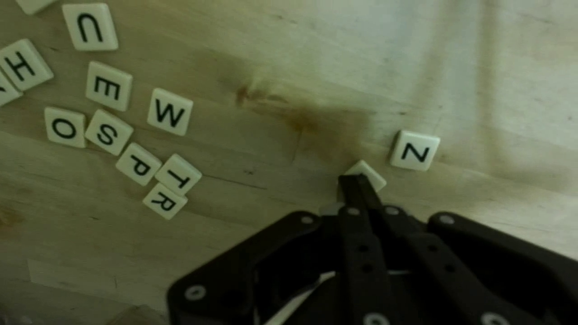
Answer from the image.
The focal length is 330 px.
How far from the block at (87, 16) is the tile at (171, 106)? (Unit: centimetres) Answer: 4.9
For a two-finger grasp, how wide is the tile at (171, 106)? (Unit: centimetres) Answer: 1.9
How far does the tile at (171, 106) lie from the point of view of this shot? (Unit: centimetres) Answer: 15.6
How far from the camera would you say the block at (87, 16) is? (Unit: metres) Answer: 0.140
